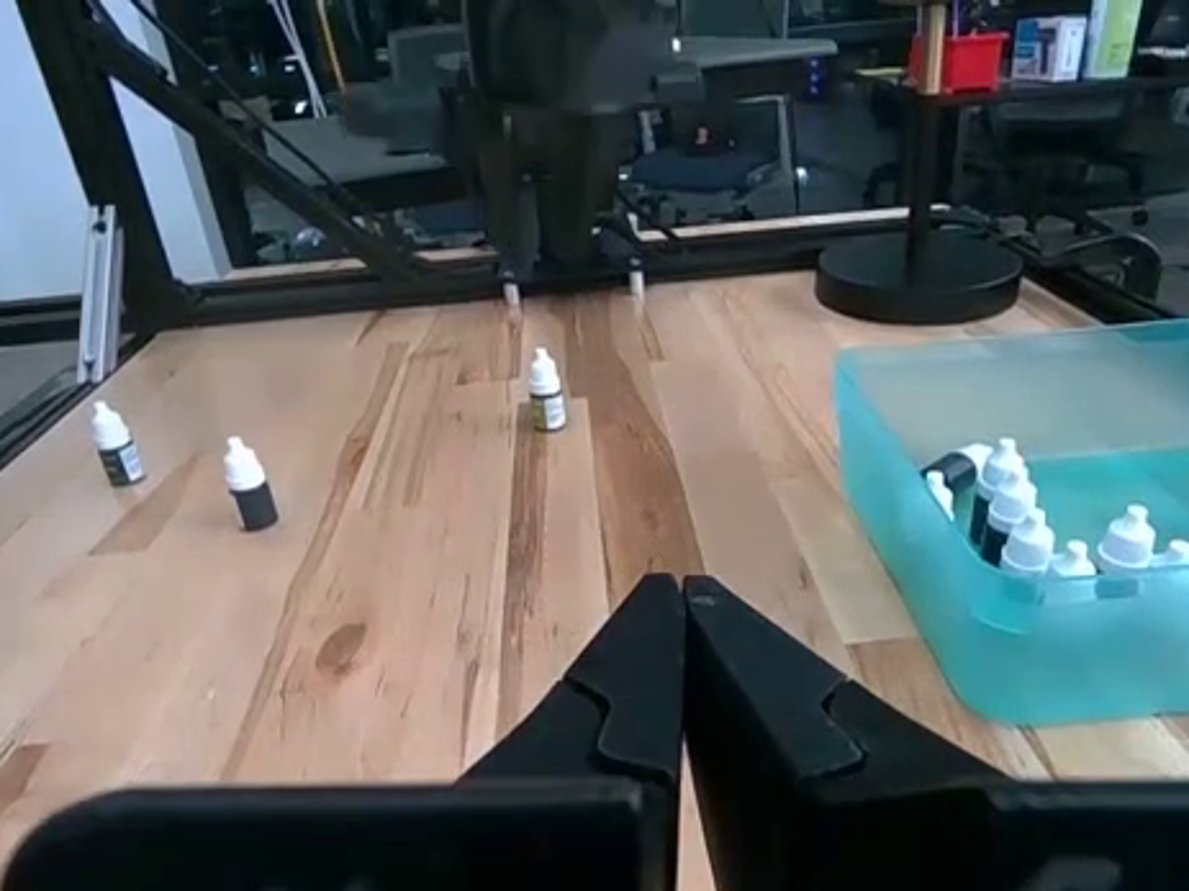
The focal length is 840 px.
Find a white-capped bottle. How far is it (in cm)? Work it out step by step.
Pixel: (111, 435)
Endpoints: (98, 400), (130, 485)
Apparent size = √((130 − 98)² + (485 − 400)²) = 91 px
Real size ≈ 5.0 cm
Distance from the camera = focal length × real size ÷ apparent size = 840 × 5.0 ÷ 91 = 46.2 cm
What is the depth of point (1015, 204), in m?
3.356
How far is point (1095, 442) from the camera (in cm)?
42.3
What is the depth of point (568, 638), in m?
0.335
